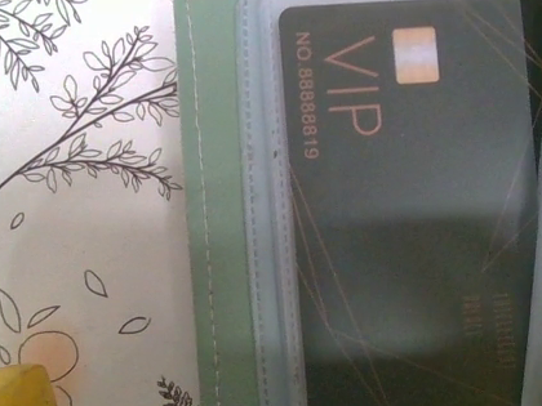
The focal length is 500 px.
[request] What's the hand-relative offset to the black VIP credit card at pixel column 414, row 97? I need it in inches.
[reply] 0.9 inches to the right, 1.9 inches up and 1.1 inches forward
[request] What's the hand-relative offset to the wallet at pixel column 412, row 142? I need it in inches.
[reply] 0.8 inches to the right, 1.6 inches up and 0.9 inches forward
